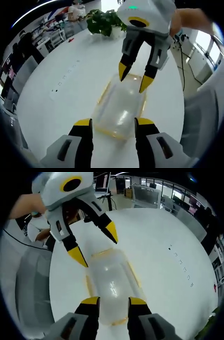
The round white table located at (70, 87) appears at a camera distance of 11.3 inches.
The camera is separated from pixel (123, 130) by 7.7 inches.
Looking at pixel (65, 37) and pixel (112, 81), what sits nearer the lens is pixel (112, 81).
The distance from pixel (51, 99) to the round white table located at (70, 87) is 4.8 inches.
